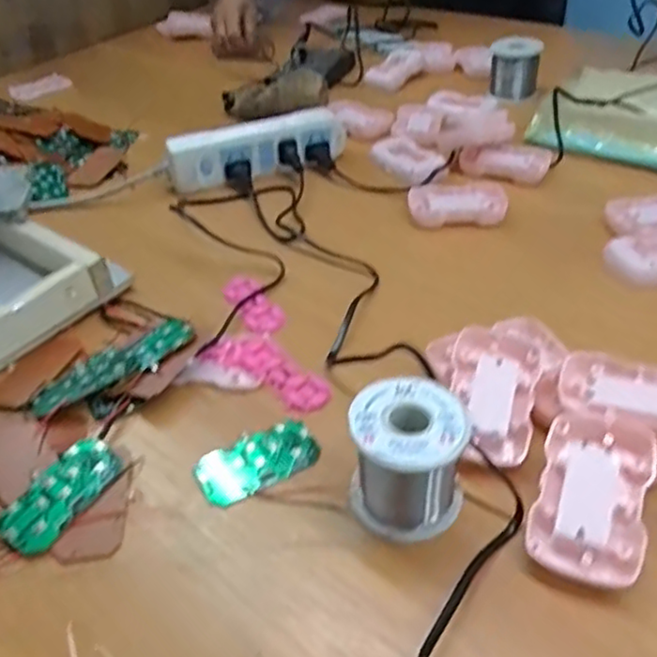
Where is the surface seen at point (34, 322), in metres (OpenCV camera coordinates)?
(-0.218, -0.005, 0.484)

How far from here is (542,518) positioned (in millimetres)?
350

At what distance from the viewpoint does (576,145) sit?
27.31 inches

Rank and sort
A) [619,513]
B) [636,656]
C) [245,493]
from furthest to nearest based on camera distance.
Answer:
[245,493] > [619,513] > [636,656]

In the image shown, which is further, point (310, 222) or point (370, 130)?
point (370, 130)

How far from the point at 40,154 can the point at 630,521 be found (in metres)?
0.71

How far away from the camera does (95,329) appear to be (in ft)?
1.72

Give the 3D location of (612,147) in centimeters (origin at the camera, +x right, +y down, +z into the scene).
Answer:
(29.5, -18.8, 68.7)

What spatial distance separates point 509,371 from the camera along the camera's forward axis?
415mm

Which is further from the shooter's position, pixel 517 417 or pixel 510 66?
pixel 510 66

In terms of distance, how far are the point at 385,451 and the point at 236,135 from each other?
1.502 feet

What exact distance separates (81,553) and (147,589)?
0.04m

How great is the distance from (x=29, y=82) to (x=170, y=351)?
2.488ft

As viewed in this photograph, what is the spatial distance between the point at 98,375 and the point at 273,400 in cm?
12.4

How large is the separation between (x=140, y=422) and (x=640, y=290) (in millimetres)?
381

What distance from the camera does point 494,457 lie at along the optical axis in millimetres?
384

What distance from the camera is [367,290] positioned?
526mm

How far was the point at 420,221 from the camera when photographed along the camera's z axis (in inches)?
23.80

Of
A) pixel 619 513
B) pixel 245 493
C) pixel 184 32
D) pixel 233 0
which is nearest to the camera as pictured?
pixel 619 513

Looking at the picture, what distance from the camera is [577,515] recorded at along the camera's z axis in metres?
0.34

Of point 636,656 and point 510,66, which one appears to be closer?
point 636,656

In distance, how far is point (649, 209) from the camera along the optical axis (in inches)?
22.90

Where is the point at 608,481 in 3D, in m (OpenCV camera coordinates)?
(0.147, 0.080, 0.350)
